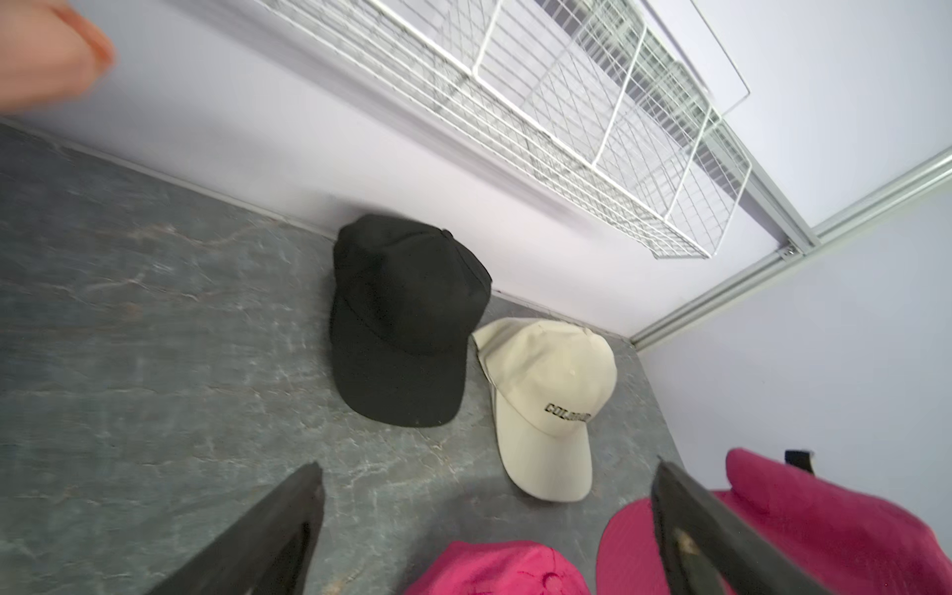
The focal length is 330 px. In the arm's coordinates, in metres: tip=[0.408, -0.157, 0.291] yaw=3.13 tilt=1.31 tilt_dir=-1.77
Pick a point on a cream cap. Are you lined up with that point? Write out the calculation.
Cream cap: at (545, 391)
Going straight down, the gripper lands at: (270, 584)
Error right in the image ~ 0.247 m
Error up in the image ~ 0.196 m
Image right, in the arm's axes = (cos(yaw), sin(yaw)) = (cos(3.13), sin(3.13)) = (-1.000, 0.012)
Image up, in the arm's axes = (-sin(yaw), cos(yaw)) = (-0.012, -1.000)
Move = error right * image right + error up * image up = 0.247 * (-1.000, 0.012) + 0.196 * (-0.012, -1.000) = (-0.249, -0.193) m
Target = tip + move = (0.408, -0.157) + (-0.249, -0.193) = (0.159, -0.350) m
Distance to move = sqrt((-0.249)**2 + (-0.193)**2) = 0.315 m
Lined up (within 0.02 m)? 0.315 >= 0.02, so no
